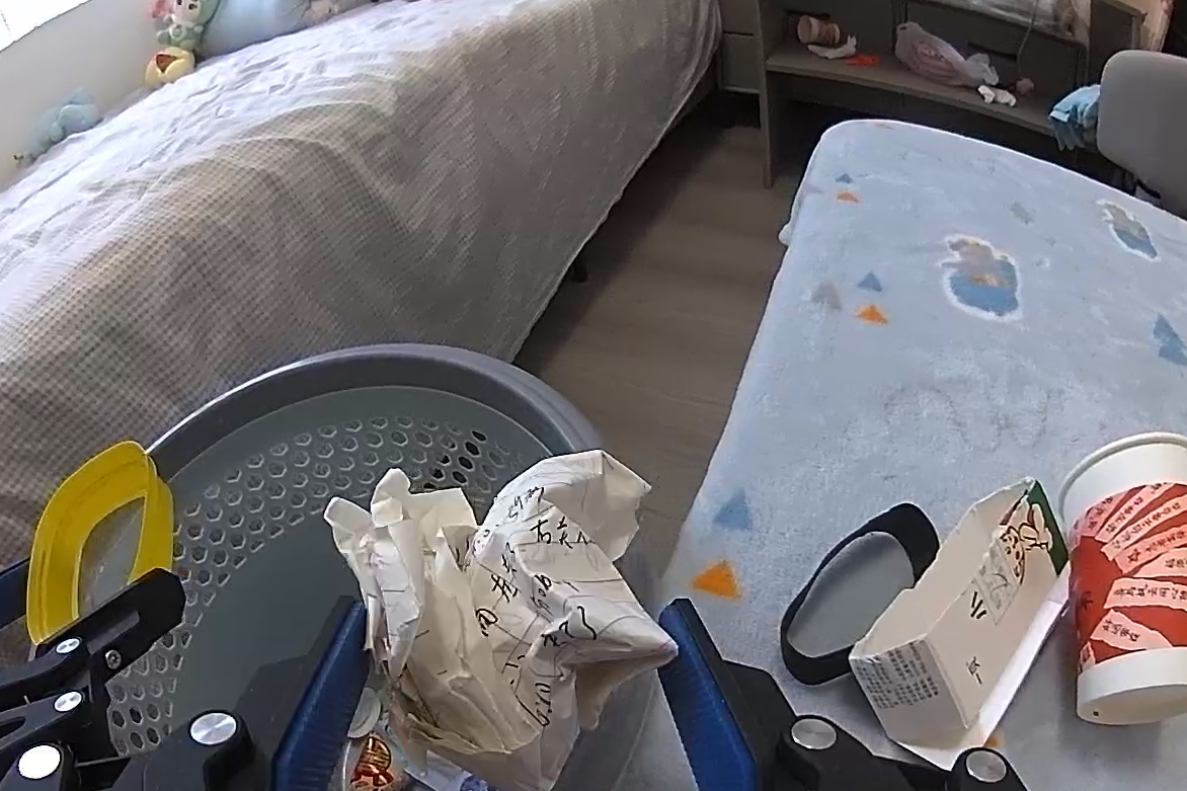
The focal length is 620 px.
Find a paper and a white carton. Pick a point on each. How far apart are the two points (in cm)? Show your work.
Paper: pixel (504, 627), depth: about 10.9 cm
White carton: pixel (932, 659), depth: about 13.2 cm
Offset across the image: about 11.5 cm
Depth offset = 13.2 - 10.9 = 2.3 cm
Total distance = sqrt(offset across the image^2 + depth offset^2) = sqrt(11.5^2 + 2.3^2) = 11.7 cm
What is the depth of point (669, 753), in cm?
16.9
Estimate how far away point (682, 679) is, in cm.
9.7
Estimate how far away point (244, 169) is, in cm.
45.4
